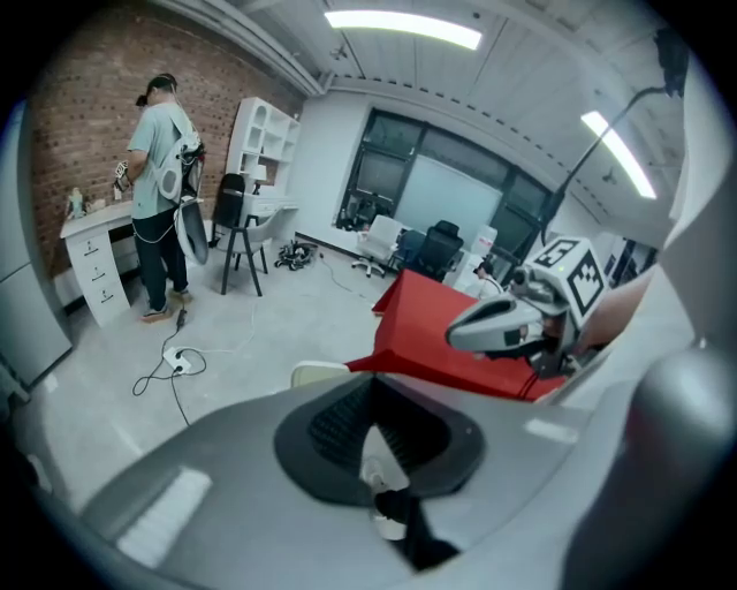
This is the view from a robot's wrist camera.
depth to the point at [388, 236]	267cm
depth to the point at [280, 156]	200cm
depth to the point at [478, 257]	232cm
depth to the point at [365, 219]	313cm
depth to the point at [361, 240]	262cm
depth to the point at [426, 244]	229cm
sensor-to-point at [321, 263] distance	247cm
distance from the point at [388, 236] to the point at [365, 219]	77cm
